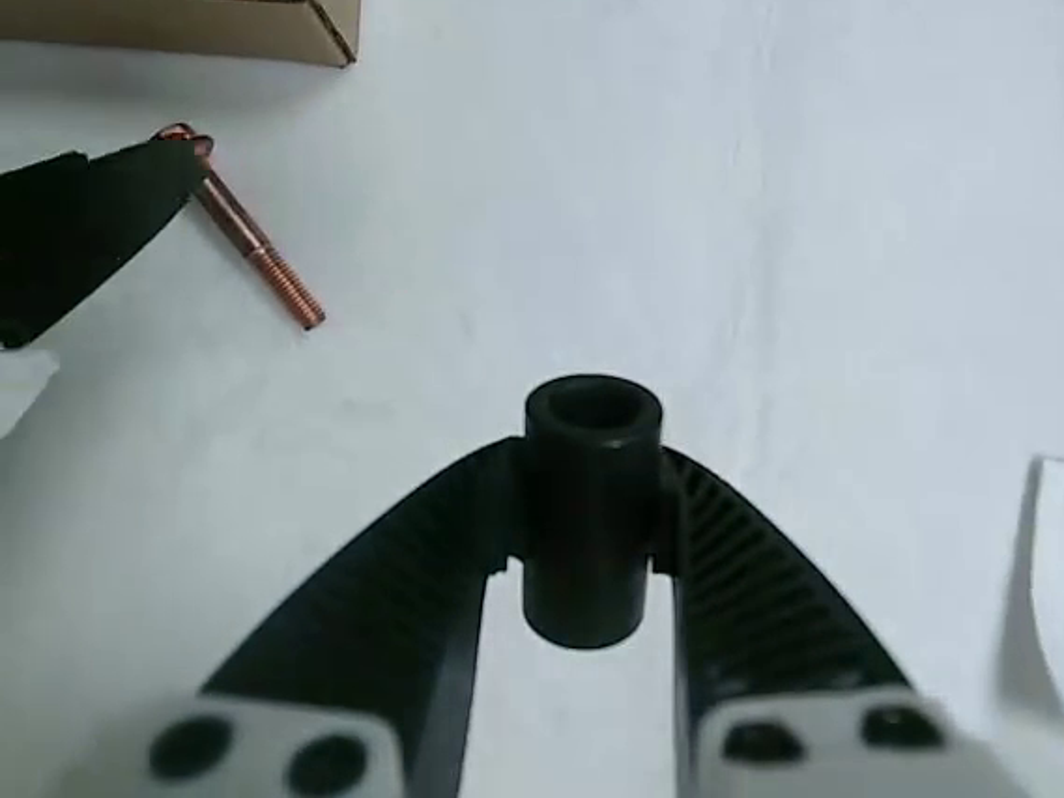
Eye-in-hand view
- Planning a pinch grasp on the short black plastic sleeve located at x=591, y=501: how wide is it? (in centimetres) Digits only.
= 2.0
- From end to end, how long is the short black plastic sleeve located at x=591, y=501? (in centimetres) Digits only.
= 4.2
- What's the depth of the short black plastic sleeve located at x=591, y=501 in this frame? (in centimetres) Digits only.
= 11.8
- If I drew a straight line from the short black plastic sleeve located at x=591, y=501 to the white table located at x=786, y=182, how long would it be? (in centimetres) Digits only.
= 18.9
